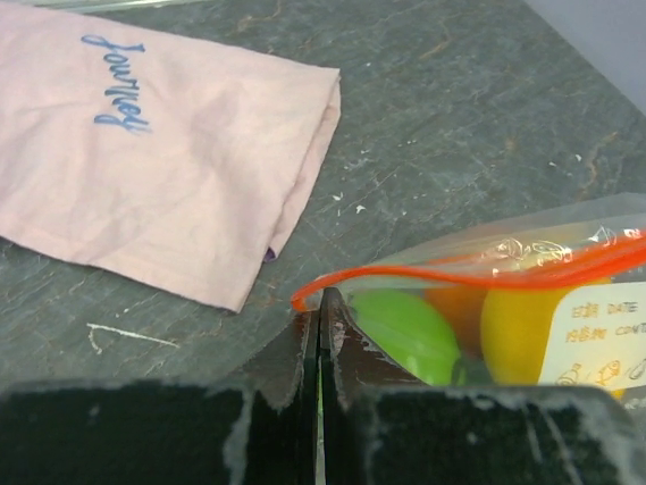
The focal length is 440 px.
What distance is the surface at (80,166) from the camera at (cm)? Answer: Approx. 37.5 centimetres
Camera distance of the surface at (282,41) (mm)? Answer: Approx. 544 millimetres
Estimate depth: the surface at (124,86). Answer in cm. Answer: Approx. 42.0 centimetres
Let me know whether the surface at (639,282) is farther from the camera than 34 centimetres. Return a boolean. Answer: False
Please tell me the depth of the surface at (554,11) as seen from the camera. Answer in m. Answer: Approx. 0.727 metres
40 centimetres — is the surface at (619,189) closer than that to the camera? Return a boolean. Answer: False
